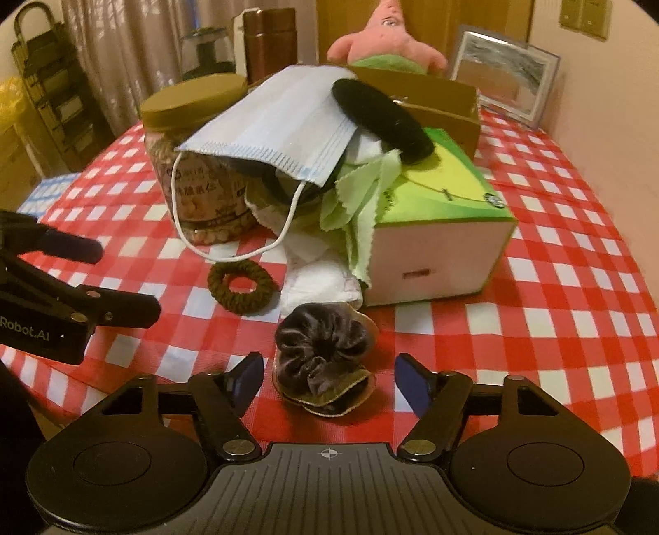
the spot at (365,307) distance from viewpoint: 0.215 m
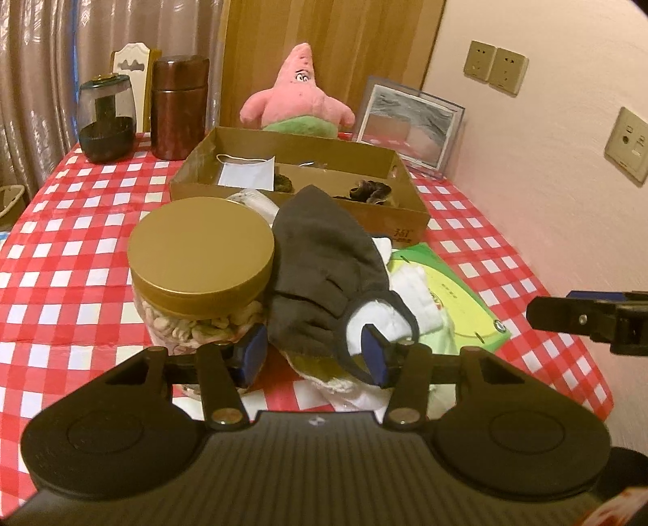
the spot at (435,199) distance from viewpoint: 0.544 m
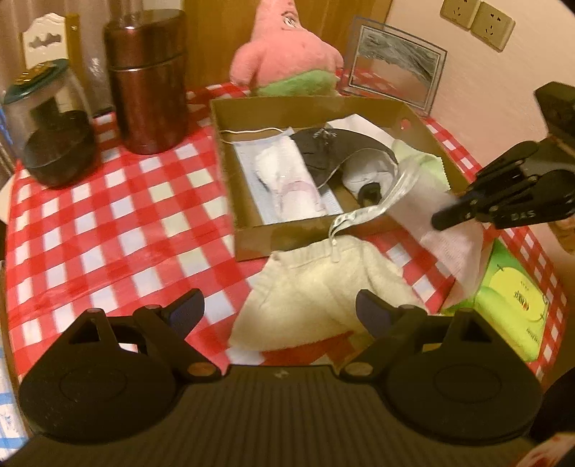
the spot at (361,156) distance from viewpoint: 0.305 m
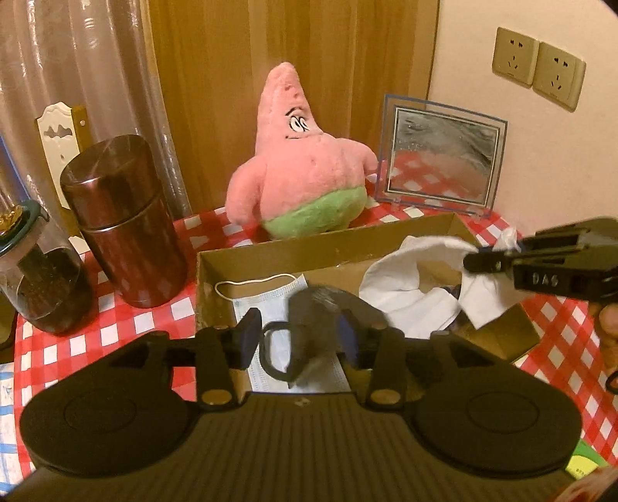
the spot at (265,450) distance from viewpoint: 0.044 m
